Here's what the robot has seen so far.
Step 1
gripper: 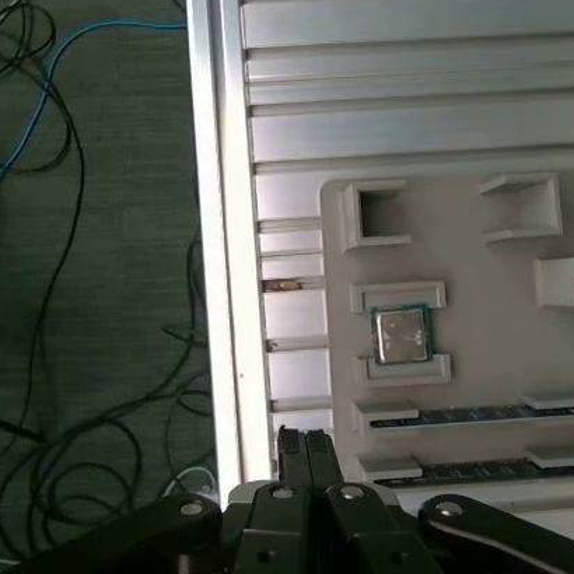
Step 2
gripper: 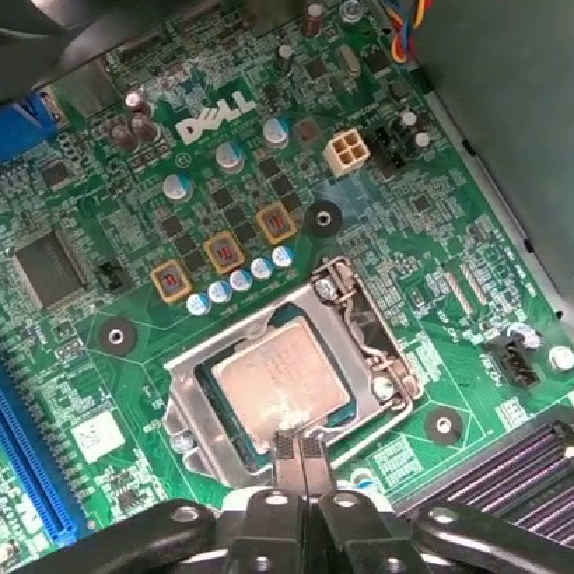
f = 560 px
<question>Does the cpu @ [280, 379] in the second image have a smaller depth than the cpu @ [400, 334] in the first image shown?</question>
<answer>Yes.</answer>
